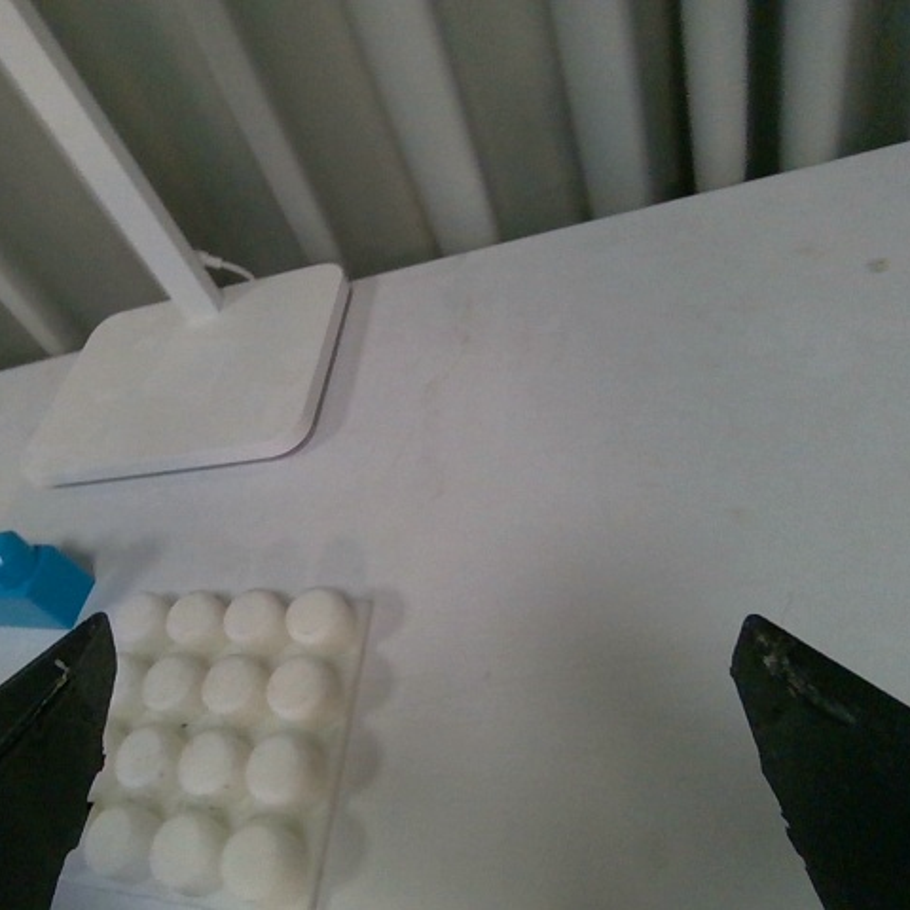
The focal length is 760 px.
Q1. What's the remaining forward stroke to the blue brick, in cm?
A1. 21.4

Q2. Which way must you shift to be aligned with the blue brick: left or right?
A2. left

